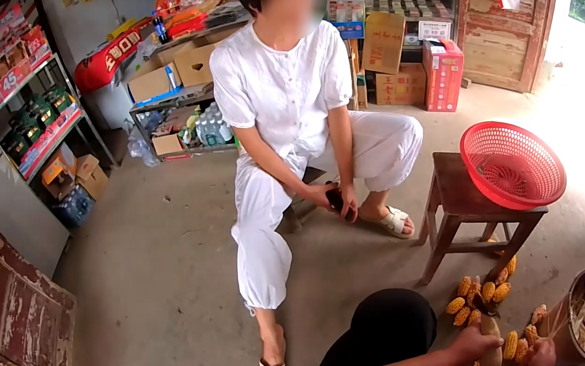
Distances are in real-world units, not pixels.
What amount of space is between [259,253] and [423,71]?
1.548 m

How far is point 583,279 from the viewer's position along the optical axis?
57.1 cm

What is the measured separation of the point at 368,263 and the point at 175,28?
5.719 feet

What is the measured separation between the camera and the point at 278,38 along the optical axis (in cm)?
76.1

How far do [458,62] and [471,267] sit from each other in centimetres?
119.8

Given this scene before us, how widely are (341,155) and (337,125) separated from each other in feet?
0.330

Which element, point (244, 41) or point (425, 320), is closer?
point (425, 320)

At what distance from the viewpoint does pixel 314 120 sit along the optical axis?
0.946 metres

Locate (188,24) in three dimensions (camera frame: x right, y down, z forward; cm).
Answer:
(-67.3, -95.5, 147.8)

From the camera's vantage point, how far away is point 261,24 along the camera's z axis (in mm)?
723

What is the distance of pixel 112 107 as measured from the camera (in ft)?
7.205

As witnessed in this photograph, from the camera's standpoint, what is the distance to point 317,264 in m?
1.120

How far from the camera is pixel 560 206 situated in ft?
3.409

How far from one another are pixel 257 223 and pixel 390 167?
46.2cm

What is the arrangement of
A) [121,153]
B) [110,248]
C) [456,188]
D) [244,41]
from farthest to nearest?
1. [121,153]
2. [110,248]
3. [244,41]
4. [456,188]

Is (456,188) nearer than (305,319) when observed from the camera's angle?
Yes

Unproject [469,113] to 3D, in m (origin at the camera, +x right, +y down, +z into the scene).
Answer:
(1.213, -0.515, 1.689)

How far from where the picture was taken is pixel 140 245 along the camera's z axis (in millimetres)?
1439

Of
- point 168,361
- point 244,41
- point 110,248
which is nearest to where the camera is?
point 244,41

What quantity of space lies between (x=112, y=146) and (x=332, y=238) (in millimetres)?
2384

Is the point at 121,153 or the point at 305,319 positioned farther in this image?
the point at 121,153

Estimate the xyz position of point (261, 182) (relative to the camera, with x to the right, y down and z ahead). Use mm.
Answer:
(-98, -3, 890)

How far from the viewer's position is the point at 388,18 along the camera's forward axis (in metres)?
1.373
